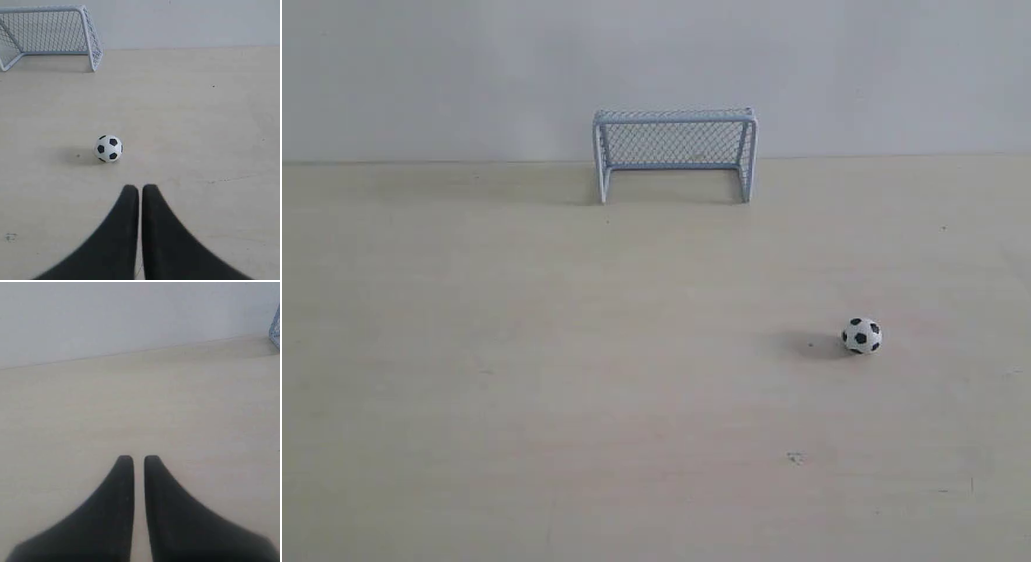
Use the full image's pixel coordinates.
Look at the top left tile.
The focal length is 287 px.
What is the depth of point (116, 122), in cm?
44.9
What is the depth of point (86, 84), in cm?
55.4
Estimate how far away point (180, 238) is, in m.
0.078
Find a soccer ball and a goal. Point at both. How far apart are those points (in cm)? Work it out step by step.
Soccer ball: at (109, 148), depth ≈ 35.4 cm
Goal: at (42, 37), depth ≈ 65.0 cm
Gap in the image plane ≈ 29.4 cm
Depth gap = 65.0 − 35.4 = 29.6 cm
Total distance = √(gap in the image plane² + depth gap²) = √(29.4² + 29.6²) = 41.7 cm
